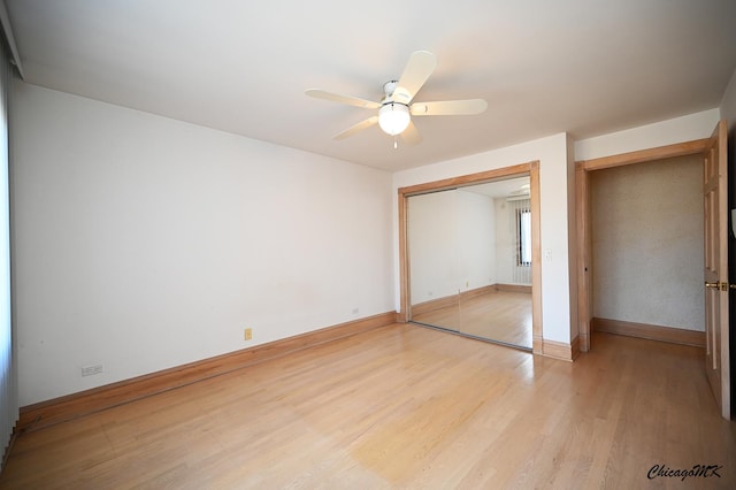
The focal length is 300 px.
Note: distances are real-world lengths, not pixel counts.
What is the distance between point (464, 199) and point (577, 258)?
1682mm

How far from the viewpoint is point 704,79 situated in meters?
2.23

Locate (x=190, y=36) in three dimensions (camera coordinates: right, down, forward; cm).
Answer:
(-99, -116, 167)

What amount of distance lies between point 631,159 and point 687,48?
160 cm

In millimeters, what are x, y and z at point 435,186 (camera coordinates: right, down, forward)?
(1000, -863, 4438)

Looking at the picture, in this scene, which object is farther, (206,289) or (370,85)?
(206,289)

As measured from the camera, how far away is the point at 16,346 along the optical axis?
2086mm

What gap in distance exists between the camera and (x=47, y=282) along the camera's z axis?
7.30ft

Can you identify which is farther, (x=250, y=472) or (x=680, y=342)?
(x=680, y=342)

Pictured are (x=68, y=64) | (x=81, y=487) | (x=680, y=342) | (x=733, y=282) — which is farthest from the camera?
(x=680, y=342)

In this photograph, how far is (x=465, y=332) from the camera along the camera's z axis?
417cm

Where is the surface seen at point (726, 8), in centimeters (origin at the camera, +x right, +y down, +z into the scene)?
(182, -120, 152)

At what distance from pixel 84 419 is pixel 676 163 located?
6586 millimetres

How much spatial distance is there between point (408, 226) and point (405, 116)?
3081 millimetres

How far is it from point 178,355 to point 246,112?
2318 mm

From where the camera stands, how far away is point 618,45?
1783 millimetres

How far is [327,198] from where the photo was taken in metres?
4.05

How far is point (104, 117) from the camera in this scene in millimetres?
2447

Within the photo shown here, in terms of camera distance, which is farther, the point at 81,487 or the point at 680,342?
the point at 680,342

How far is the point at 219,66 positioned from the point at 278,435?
2500mm

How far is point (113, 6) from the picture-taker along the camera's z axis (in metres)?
1.46

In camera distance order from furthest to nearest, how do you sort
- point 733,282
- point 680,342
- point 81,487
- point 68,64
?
point 680,342
point 733,282
point 68,64
point 81,487

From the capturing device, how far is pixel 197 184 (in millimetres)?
2938
